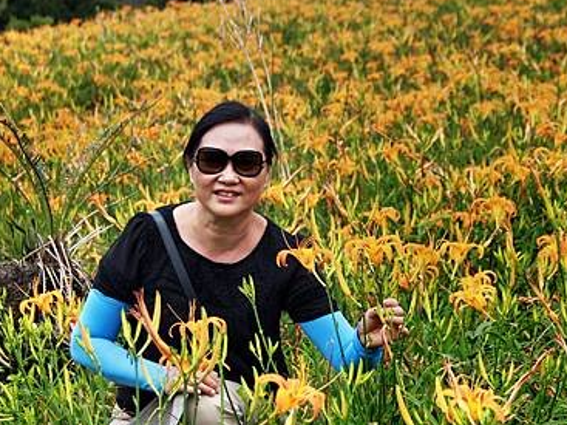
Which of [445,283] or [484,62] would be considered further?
[484,62]

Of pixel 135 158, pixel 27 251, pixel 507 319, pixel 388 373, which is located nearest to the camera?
pixel 388 373

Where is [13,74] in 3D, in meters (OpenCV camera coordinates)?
(-2.67, -1.36, 8.88)

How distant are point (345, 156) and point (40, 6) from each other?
25121 mm

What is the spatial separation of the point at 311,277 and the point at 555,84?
13.0 ft

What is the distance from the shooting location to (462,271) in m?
2.76

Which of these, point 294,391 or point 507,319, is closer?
point 294,391

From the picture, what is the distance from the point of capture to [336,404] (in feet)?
5.70

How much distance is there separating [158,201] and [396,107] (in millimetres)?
2172

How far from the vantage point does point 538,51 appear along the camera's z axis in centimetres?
719

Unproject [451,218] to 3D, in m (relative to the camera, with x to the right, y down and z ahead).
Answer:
(0.53, 0.02, 2.78)

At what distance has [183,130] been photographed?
18.4ft

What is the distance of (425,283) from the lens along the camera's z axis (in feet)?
7.44

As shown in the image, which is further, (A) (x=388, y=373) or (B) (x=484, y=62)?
(B) (x=484, y=62)

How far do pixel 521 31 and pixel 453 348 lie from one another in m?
6.37

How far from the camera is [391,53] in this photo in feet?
25.4

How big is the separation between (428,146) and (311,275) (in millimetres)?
1923

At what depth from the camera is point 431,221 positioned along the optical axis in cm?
291

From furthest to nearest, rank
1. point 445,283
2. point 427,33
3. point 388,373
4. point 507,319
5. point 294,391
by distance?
point 427,33, point 445,283, point 507,319, point 388,373, point 294,391

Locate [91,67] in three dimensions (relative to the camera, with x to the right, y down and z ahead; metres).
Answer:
(-1.88, -1.43, 8.82)

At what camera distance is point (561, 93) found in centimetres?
513

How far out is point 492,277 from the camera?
2.82 metres

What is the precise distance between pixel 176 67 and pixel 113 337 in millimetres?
6320
